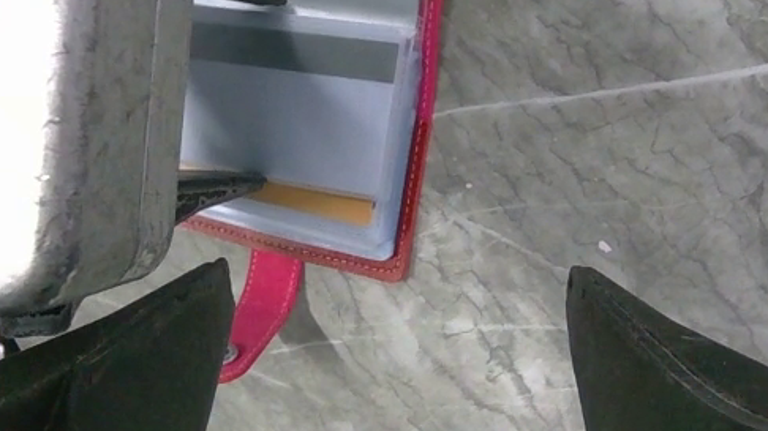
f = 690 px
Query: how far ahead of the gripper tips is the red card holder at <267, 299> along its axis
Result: 5.2 cm
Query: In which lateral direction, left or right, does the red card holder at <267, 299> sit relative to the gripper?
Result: Left
